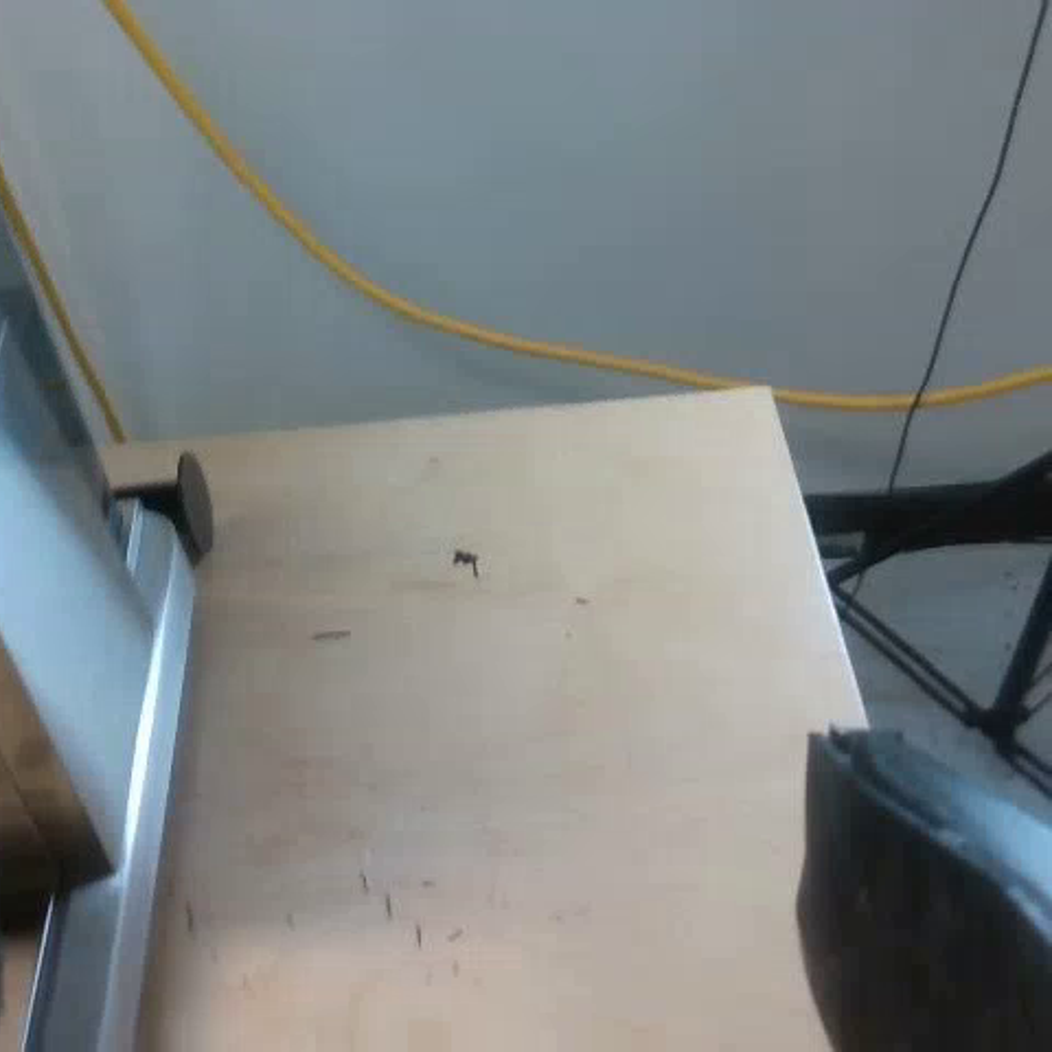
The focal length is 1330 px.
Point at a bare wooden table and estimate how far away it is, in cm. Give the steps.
Pixel: (524, 724)
Endpoints: (191, 722), (862, 722)
Span in the image = 862 - 191 = 671 px
Physical span ≈ 28.1 cm
Depth = focal length × physical span / span in the image = 1330 × 28.1 / 671 = 55.7 cm
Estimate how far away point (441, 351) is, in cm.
114.9
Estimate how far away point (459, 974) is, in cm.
49.7
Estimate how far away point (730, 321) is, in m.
1.11
